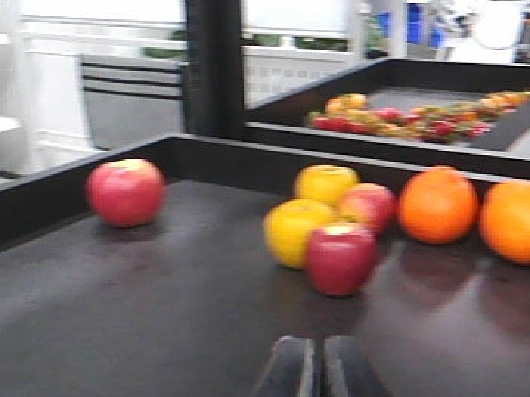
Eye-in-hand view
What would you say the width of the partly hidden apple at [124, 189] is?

9.8 cm or so.

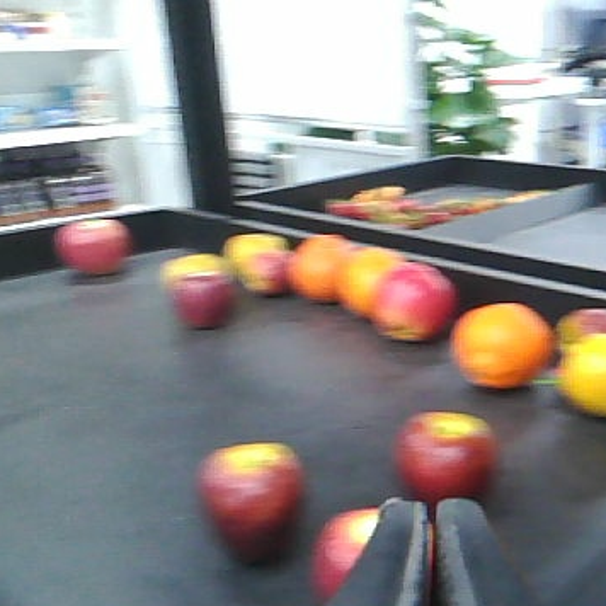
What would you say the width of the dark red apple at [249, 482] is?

6.4 cm or so.

